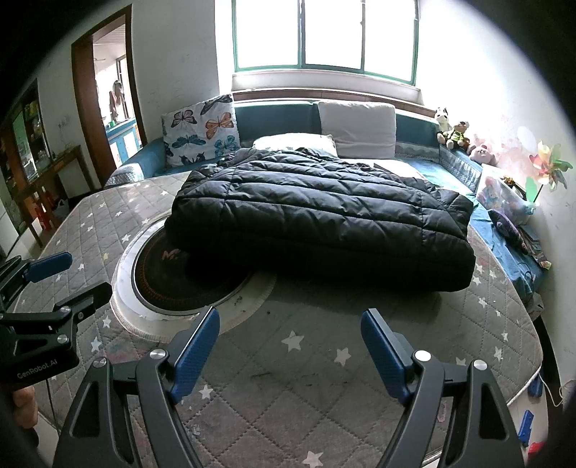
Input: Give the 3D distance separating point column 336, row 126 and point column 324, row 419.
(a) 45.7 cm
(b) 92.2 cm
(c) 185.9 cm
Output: c
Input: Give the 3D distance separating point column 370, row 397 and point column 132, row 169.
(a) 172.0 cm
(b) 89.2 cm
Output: a
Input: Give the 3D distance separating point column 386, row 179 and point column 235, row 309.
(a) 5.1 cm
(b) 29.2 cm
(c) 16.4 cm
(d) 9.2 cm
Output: b
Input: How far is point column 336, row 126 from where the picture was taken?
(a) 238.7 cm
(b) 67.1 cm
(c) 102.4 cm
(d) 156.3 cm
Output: d
